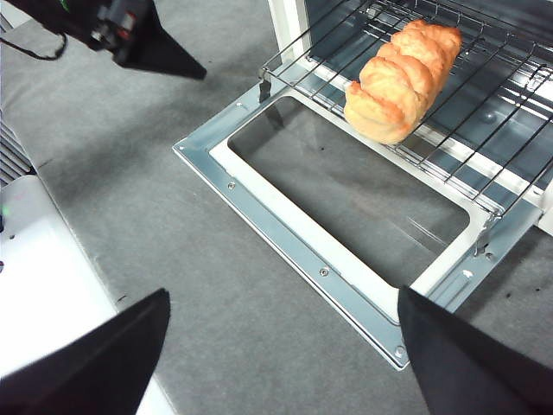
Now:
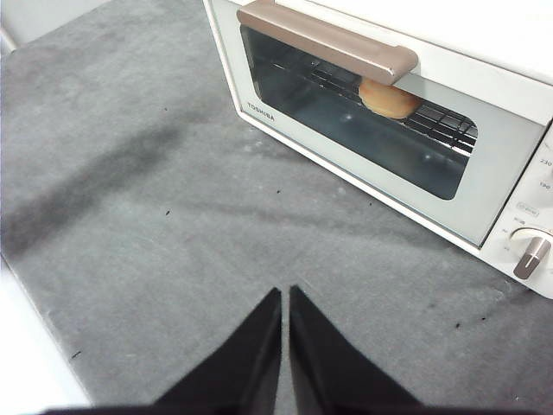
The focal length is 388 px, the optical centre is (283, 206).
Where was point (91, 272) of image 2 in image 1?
[136, 221]
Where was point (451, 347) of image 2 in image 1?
[500, 317]
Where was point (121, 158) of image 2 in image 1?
[165, 111]
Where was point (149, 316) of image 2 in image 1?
[191, 265]
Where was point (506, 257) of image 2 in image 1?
out of view
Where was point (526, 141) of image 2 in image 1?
out of view
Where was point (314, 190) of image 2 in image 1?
[360, 149]
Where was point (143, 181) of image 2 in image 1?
[186, 134]
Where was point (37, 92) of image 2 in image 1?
hidden
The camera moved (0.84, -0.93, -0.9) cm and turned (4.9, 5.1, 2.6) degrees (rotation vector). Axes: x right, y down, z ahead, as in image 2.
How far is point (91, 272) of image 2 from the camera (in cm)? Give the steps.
Match in image 1: (136, 221)
Lens distortion: small
Corrected for the turn = (136, 221) rotated by (-4.9, -5.1, -2.6) degrees = (95, 263)
Disparity in y = 263 - 272 = -9 px, too small to triangulate
Estimated depth ≈ 39.1 cm
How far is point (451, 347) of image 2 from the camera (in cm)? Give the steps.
Match in image 1: (500, 317)
Lens distortion: small
Corrected for the turn = (500, 317) rotated by (-4.9, -5.1, -2.6) degrees = (467, 339)
Disparity in x = 467 - 451 = 16 px
Pixels from centre = 467 - 283 = 184 px
Depth = (focal length * move right - pixels from centre * move ahead) / disparity = (388 * 0.84 - 184 * (-0.9)) / 16 = (325.92 - (-165.6)) / 16 = 491.52 / 16 = 30.7 cm
